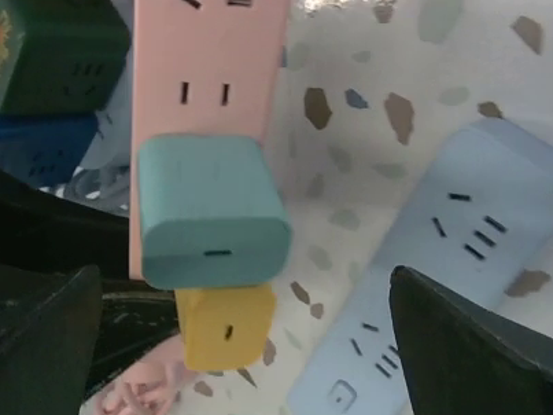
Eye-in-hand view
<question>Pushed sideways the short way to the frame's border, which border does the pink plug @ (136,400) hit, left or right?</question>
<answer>Left</answer>
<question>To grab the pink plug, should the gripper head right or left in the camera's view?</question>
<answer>Left</answer>
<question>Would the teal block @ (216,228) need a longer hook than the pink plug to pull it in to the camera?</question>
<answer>No</answer>
